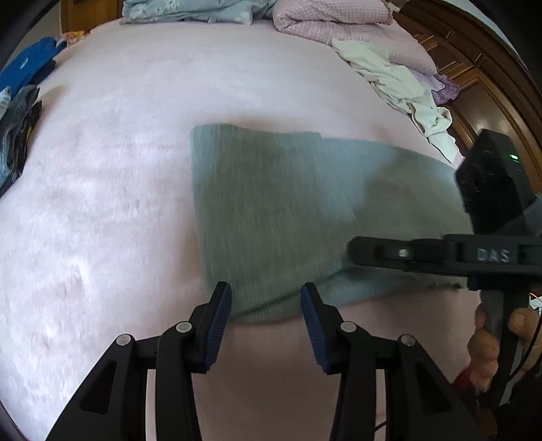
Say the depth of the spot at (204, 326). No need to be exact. 7 centimetres.
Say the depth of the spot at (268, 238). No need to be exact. 14 centimetres.
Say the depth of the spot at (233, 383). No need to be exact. 10 centimetres.
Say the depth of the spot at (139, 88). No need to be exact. 16 centimetres.
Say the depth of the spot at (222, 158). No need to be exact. 14 centimetres.
